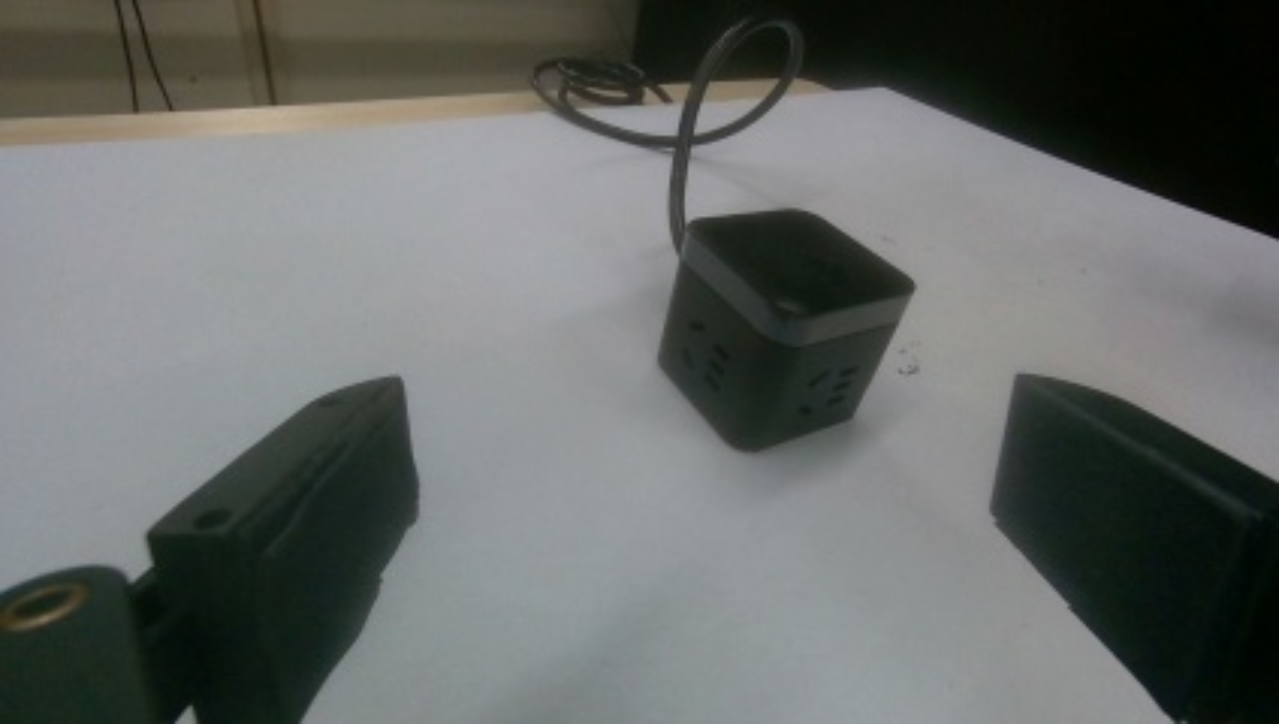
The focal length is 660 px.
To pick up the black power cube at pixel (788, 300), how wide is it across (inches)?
Maybe 2.9 inches.

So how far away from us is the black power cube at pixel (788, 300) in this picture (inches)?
Maybe 7.4 inches.

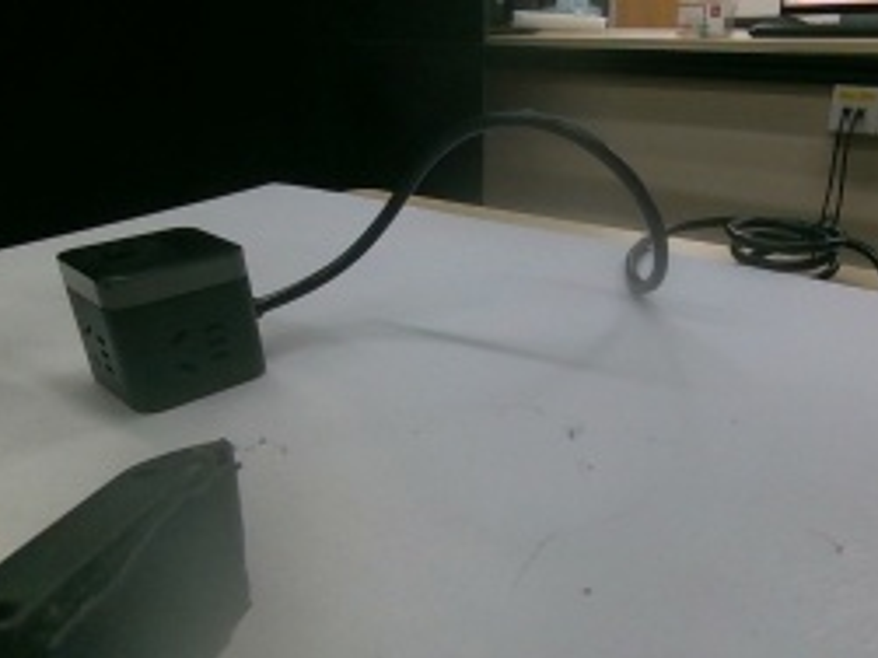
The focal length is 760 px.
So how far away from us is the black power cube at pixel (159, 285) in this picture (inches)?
Maybe 11.4 inches.

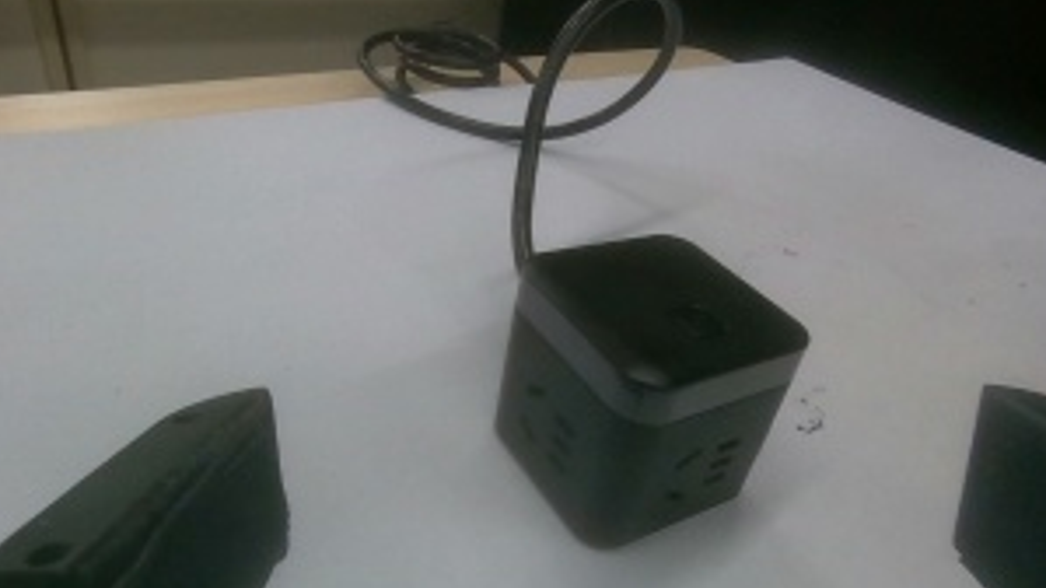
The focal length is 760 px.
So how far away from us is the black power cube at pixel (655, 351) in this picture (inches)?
Maybe 6.8 inches.

